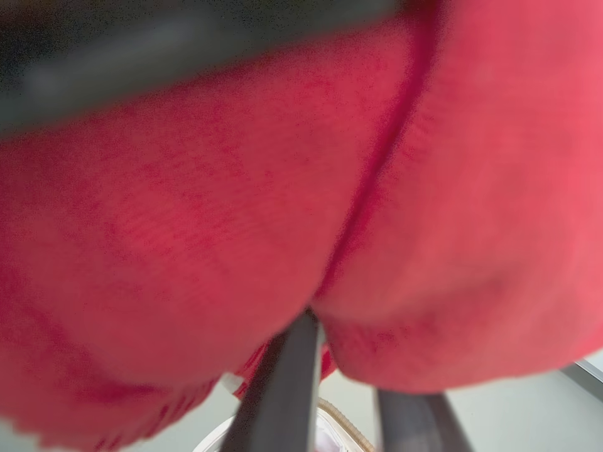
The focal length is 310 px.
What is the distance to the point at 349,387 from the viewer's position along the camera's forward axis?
1.693 feet

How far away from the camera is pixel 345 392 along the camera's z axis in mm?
514

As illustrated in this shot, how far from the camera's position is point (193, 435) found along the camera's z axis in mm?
503

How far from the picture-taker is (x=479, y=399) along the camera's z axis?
529 mm
